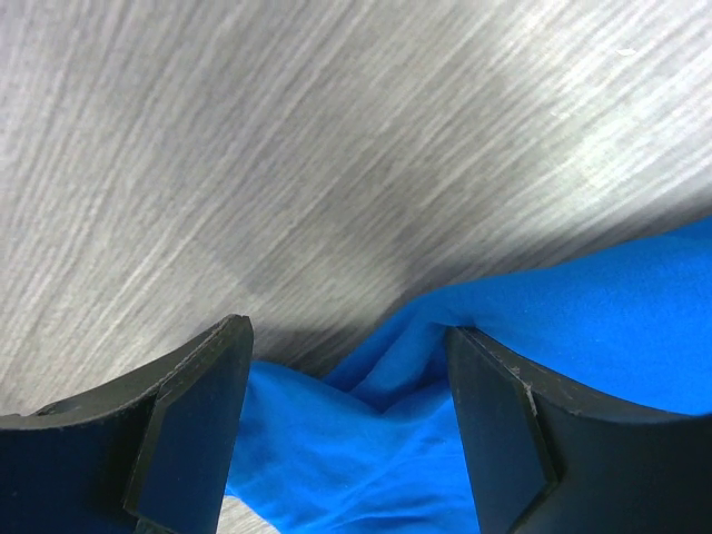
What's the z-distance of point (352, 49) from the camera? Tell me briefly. Maybe 11.6 centimeters.
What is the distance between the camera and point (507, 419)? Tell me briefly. Somewhere near 8.9 centimeters.
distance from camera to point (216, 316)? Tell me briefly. It's about 17.2 centimeters away.
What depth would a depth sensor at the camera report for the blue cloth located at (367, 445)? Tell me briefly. 16.6 centimeters from the camera.
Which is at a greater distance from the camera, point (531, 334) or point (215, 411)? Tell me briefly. Point (531, 334) is further.
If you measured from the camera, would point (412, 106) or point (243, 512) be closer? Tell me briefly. The nearer one is point (412, 106).
